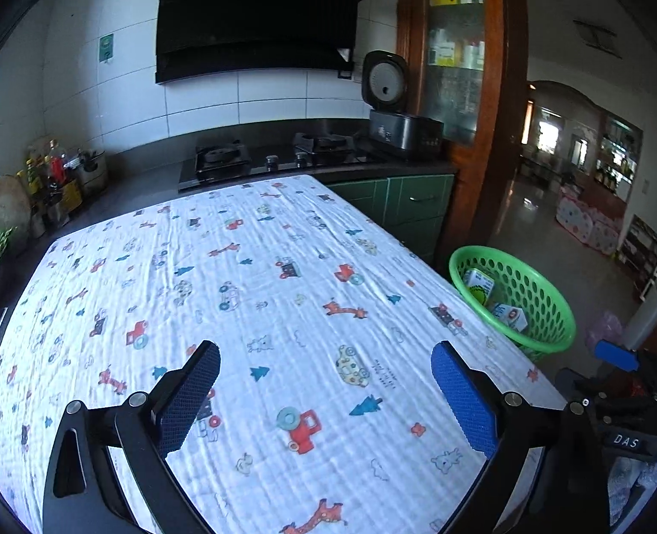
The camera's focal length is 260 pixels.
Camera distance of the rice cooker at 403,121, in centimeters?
89.4 cm or so.
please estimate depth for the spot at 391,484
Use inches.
Somewhere near 5.9 in.
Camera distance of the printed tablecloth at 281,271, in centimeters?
Approximately 36.0 cm.
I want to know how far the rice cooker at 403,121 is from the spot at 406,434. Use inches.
Just about 40.6 in.
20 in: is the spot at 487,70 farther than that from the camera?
Yes
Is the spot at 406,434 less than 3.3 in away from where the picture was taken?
No
